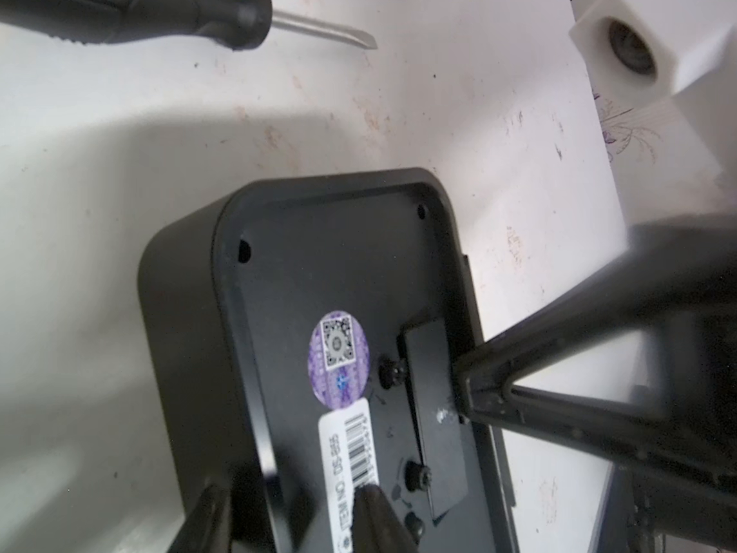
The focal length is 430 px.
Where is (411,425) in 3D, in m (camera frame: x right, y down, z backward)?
(0.011, 0.039, -0.126)

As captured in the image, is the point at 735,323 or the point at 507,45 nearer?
the point at 735,323

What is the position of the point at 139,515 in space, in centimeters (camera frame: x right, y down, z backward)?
(-5.7, 5.5, -10.1)

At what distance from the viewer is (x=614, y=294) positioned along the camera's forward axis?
12.5 centimetres

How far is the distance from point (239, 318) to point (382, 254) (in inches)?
2.09

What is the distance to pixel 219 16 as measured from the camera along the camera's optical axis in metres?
0.108

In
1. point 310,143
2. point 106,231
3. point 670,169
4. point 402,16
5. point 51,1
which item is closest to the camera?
point 51,1

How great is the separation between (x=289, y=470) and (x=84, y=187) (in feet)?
0.255

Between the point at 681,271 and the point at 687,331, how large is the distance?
0.013m

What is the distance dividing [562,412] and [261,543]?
0.089 m

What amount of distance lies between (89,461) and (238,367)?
4.8 cm

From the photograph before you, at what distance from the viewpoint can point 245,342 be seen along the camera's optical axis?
0.081 metres

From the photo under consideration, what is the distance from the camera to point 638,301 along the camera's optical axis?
0.395 ft

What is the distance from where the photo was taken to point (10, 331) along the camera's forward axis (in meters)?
0.080

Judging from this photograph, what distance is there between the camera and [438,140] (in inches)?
9.30

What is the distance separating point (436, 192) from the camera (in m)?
0.139

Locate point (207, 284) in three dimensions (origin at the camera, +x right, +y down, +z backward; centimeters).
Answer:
(-3.1, 0.1, -8.0)

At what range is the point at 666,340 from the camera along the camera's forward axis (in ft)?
0.390

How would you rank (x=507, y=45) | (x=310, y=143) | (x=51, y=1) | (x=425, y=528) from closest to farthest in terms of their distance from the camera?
(x=51, y=1) → (x=425, y=528) → (x=310, y=143) → (x=507, y=45)

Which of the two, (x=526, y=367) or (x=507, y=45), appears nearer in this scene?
(x=526, y=367)

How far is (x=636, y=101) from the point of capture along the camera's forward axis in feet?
0.435

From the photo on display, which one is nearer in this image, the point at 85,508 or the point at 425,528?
the point at 85,508

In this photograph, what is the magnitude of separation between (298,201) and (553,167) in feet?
1.114
